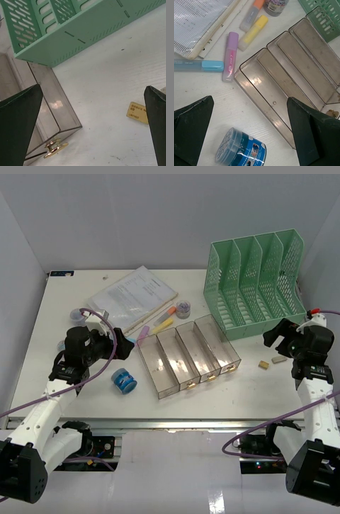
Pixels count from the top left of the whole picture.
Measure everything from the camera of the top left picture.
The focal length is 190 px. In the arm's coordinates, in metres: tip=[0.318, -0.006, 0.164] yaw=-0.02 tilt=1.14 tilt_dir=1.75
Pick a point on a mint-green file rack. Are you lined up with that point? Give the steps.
Mint-green file rack: at (105, 1)
Going straight down, the gripper lands at: (137, 100)
Offset right in the picture ~ -0.014 m
Offset up in the picture ~ 0.114 m
Picture right, in the arm's axes = (cos(yaw), sin(yaw)) = (cos(-0.02), sin(-0.02)) = (1.000, -0.020)
Picture up, in the arm's axes = (-sin(yaw), cos(yaw)) = (0.020, 1.000)
Move = offset right * picture right + offset up * picture up = -0.014 * (1.000, -0.020) + 0.114 * (0.020, 1.000) = (-0.012, 0.114) m
Target = tip + move = (0.318, -0.006) + (-0.012, 0.114) = (0.306, 0.108) m
Distance to move = sqrt((-0.012)**2 + 0.114**2) = 0.115 m
Lined up (within 0.02 m)? 0.115 >= 0.02, so no
